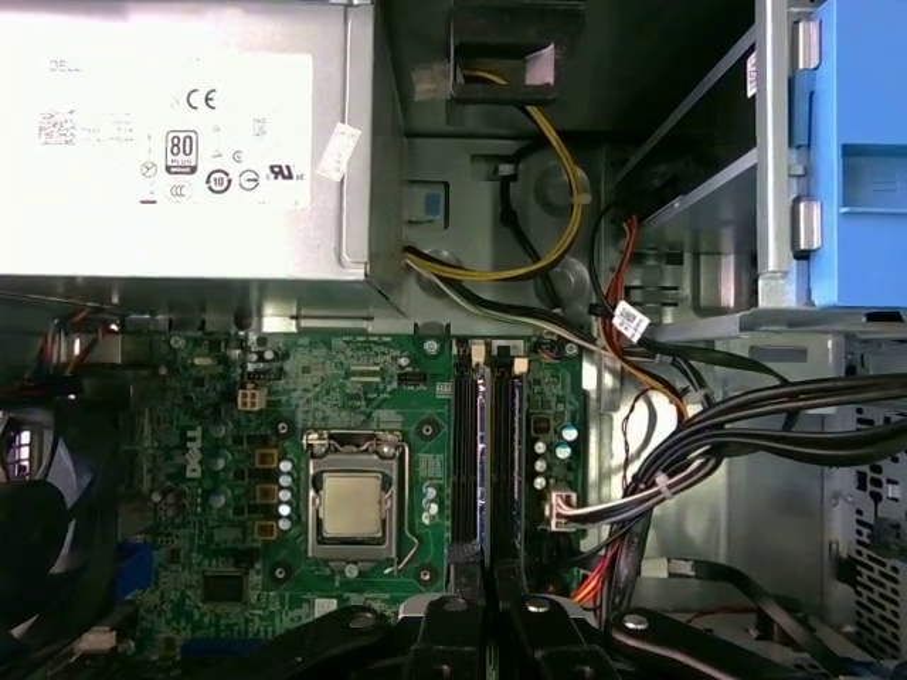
Q1. Suppose a sheet of paper hides the photo's left half. Would most of the motherboard seen at (294, 456) be hidden? Return JSON.
A1. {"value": "yes"}

Q2. Is it true that the part of the motherboard seen at (294, 456) is anywhere but the right half of the image? Return JSON.
A2. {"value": "yes"}

